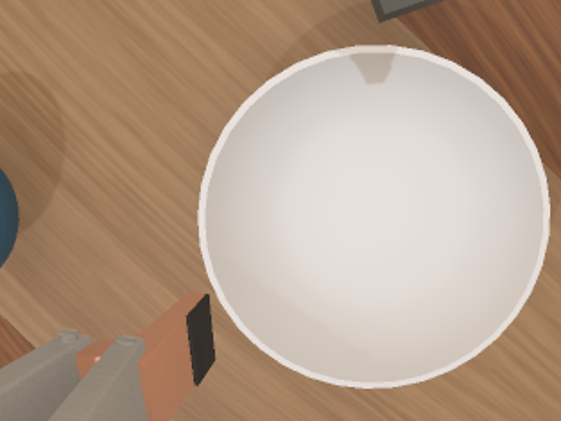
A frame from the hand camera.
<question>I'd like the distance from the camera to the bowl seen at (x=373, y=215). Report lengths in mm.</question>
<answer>268 mm</answer>
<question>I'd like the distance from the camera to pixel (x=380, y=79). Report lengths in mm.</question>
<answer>242 mm</answer>
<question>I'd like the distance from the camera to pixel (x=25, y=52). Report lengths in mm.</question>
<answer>274 mm</answer>
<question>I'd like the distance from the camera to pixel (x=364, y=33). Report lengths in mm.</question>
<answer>256 mm</answer>
